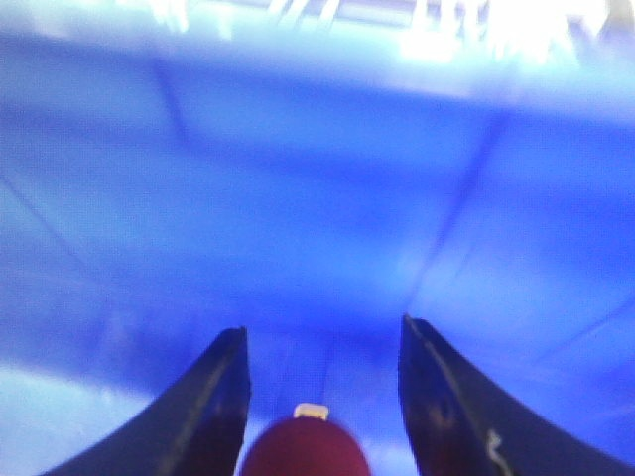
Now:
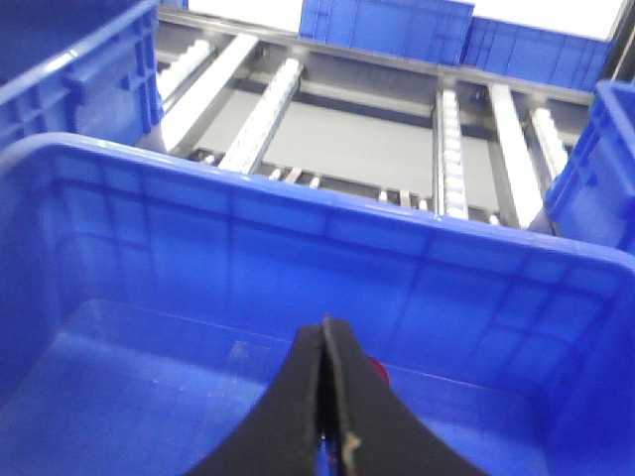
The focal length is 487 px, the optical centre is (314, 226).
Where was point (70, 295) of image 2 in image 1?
out of view
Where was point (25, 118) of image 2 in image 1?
out of view
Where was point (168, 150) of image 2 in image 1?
out of view
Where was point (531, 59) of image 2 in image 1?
out of view
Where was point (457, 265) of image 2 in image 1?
[576, 194]
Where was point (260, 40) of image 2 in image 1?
out of view
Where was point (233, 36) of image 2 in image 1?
out of view
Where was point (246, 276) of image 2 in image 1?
[69, 219]
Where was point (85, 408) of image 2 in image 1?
out of view
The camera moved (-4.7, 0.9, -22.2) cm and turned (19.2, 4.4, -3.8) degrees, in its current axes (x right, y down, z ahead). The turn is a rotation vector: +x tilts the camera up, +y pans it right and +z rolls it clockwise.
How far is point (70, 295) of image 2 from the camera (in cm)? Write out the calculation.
In image 1: out of view, so can't triangulate
Estimated depth ≈ 40.6 cm
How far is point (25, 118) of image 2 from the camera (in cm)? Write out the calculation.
In image 1: out of view, so can't triangulate
Estimated depth ≈ 40.3 cm
